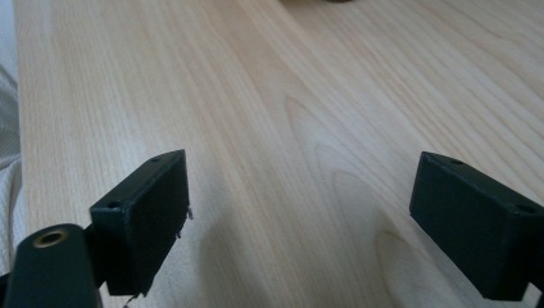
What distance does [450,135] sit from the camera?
0.13 metres

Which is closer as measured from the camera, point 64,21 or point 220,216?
point 220,216

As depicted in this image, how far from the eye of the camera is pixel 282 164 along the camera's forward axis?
4.89 inches

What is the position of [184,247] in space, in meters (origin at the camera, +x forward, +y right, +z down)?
(0.108, -0.034, 0.036)

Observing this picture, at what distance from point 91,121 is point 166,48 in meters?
0.06

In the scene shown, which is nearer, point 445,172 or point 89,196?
point 445,172

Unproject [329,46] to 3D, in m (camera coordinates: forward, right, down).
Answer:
(0.160, 0.033, -0.061)

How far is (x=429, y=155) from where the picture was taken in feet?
0.28

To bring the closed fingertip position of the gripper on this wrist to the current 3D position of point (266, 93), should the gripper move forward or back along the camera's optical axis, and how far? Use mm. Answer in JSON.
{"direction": "forward", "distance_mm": 32}

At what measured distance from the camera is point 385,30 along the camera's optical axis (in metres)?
0.17

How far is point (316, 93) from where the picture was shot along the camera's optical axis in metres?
0.14

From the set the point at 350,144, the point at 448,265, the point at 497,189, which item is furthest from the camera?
the point at 350,144

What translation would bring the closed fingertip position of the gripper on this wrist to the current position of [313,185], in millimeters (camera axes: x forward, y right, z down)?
(7, 9, 7)

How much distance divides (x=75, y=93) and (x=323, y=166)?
137 millimetres

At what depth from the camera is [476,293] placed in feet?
0.32

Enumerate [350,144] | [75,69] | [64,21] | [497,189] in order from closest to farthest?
[497,189], [350,144], [75,69], [64,21]

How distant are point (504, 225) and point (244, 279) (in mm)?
80

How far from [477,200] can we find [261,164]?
3.13 inches

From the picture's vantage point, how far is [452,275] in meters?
0.10

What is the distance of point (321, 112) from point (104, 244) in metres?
0.11

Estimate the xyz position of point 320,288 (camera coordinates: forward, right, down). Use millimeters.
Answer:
(100, 17, 48)

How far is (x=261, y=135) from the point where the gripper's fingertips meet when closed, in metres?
0.03

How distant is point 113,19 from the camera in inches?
7.07

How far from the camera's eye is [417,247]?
4.14 inches

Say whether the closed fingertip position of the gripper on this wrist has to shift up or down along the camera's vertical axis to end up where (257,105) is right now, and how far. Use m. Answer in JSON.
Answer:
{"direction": "up", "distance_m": 0.031}

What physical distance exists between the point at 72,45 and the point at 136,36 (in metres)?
0.04

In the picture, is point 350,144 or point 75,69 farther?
point 75,69
